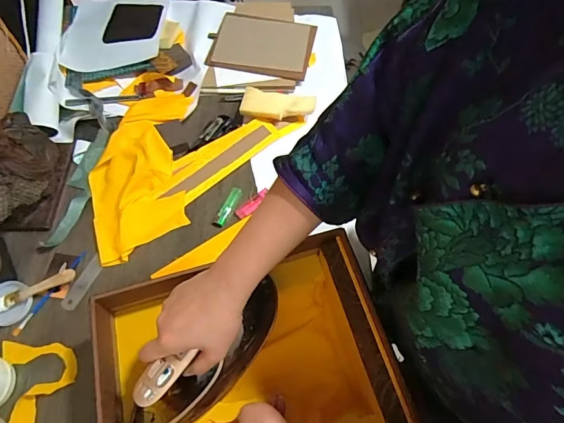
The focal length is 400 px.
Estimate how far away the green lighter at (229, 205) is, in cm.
75.7
